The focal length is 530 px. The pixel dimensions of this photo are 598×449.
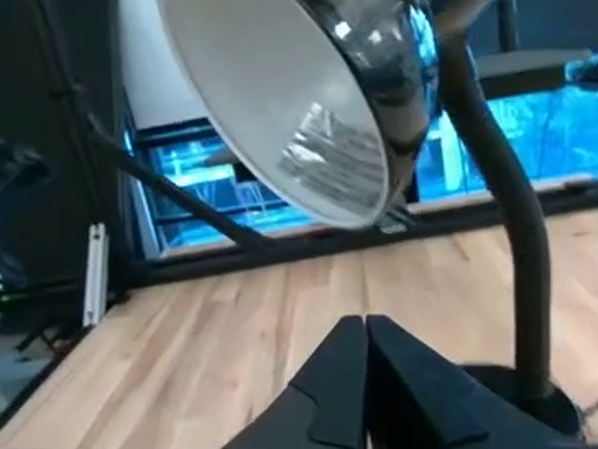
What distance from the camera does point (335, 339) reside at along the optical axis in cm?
9.0

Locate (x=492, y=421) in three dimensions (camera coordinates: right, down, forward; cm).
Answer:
(2.3, 2.3, 6.1)

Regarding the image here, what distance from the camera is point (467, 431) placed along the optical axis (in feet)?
0.193

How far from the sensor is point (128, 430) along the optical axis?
458 millimetres

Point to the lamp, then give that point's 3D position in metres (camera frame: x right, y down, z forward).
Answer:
(529, 286), at (0.137, 0.037, 0.308)

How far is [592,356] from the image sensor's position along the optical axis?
0.418 metres

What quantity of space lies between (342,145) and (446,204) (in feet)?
2.093

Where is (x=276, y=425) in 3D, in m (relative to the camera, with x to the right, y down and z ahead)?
(-0.003, 0.024, 0.062)

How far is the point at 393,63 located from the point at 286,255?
0.619m

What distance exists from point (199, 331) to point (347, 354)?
564 millimetres

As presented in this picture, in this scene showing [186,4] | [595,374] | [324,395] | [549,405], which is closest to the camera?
[324,395]

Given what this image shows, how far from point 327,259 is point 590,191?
39.6cm

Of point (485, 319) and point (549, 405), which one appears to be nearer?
point (549, 405)

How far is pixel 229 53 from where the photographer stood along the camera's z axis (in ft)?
0.821

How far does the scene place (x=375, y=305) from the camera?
1.945ft

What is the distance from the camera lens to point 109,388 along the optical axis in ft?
1.751

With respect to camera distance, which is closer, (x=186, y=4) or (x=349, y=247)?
(x=186, y=4)

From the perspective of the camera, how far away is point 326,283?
26.73 inches
